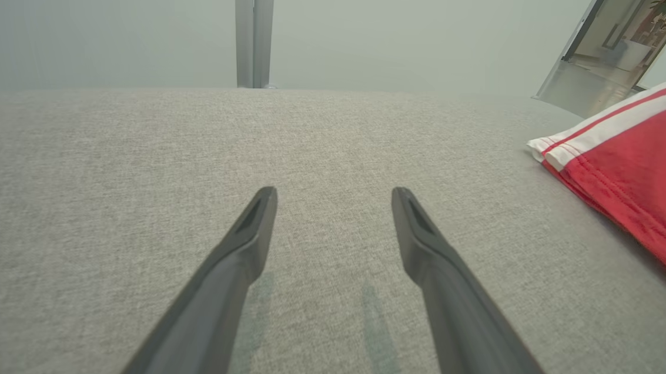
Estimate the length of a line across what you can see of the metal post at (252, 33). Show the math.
Real size ≈ 7.2 cm
Edges: (236, 33), (271, 33)
Size in pixels = 271 − 236 = 35 px
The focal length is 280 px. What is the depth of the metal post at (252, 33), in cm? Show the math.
Distance from the camera = focal length × real size / size in pixels = 280 × 7.2 / 35 = 57.6 cm
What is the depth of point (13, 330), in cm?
9.5
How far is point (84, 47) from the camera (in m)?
0.47
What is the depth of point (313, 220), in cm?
15.9
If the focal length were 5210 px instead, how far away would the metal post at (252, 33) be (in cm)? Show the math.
Distance from the camera = focal length × real size / size in pixels = 5210 × 7.2 / 35 = 1071.8 cm
